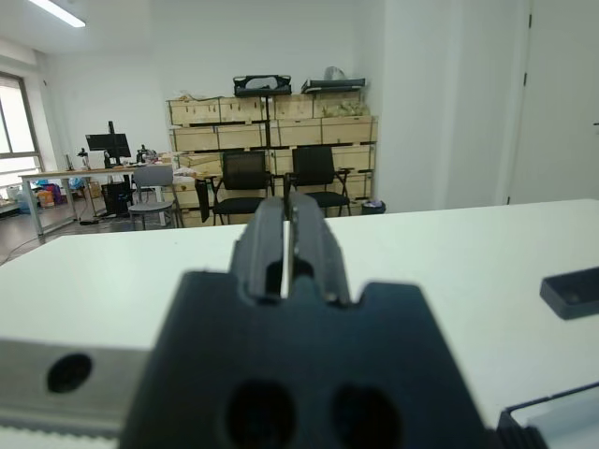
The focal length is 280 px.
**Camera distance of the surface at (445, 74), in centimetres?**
224

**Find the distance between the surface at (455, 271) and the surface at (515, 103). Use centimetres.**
267

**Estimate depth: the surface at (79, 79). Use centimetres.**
350

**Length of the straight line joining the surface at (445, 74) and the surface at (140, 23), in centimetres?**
333

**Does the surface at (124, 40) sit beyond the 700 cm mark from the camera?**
no

